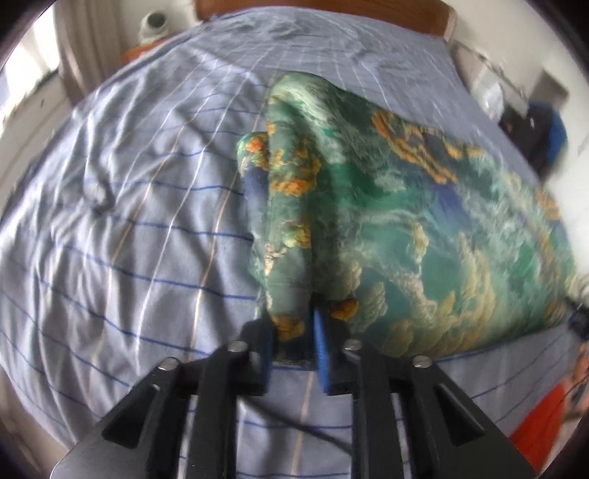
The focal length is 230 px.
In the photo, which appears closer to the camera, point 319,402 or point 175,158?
point 319,402

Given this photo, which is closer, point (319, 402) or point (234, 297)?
point (319, 402)

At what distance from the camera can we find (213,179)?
8.77 inches

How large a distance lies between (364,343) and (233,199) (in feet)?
0.593

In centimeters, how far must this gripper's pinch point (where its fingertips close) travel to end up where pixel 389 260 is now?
6.8

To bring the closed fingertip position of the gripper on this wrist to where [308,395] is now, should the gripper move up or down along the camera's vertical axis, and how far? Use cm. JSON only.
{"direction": "down", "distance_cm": 6.8}

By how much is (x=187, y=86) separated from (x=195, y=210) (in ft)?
1.047

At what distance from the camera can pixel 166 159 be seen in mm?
233

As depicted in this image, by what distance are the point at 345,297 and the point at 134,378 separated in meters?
0.186

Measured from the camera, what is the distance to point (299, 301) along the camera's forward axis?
0.106m

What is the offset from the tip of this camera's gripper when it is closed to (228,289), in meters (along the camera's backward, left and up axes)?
(-0.044, 0.050, 0.000)

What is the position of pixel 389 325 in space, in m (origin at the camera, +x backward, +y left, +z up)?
(-0.129, -0.062, -0.051)

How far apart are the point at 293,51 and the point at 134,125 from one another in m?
0.515

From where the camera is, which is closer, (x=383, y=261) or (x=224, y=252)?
(x=383, y=261)

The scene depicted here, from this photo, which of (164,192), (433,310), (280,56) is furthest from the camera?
(280,56)

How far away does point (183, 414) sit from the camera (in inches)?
2.14

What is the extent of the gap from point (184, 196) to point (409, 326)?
23.0cm

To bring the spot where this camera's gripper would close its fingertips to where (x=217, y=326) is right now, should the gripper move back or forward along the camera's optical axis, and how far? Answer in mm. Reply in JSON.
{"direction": "forward", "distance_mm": 31}

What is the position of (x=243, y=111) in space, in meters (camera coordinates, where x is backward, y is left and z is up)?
(-0.288, 0.070, 0.196)

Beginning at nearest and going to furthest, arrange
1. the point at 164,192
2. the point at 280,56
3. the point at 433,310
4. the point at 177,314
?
the point at 433,310
the point at 177,314
the point at 164,192
the point at 280,56

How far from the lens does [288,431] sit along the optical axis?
0.118 m

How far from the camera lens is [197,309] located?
0.165m

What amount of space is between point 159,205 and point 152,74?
42.4 centimetres

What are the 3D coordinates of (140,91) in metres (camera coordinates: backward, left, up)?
(-0.309, 0.312, 0.317)

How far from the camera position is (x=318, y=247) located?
0.437 ft

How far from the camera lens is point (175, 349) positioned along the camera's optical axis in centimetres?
15.2

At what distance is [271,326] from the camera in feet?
0.318
